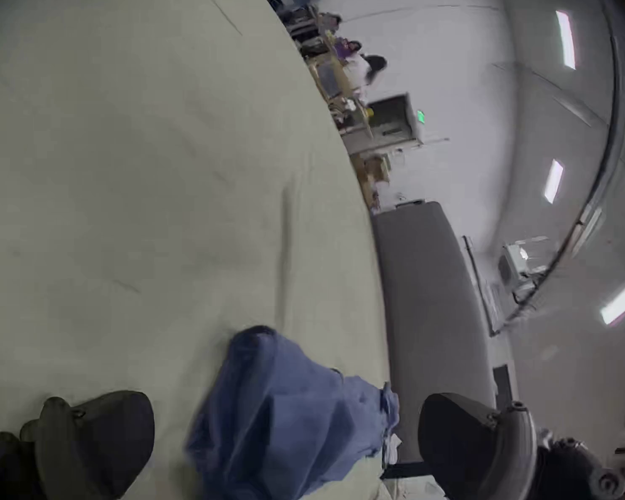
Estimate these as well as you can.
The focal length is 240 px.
Of point column 455, row 160 and point column 421, row 95, the camera is closer to point column 421, row 95.
In this image, the depth of point column 394, row 193 is roughly 7.54 meters.
Between point column 324, row 82 and point column 473, row 170, the greater distance from the camera belongs to point column 473, row 170.
Point column 438, row 238 lies at roughly 1.31 meters from the camera.
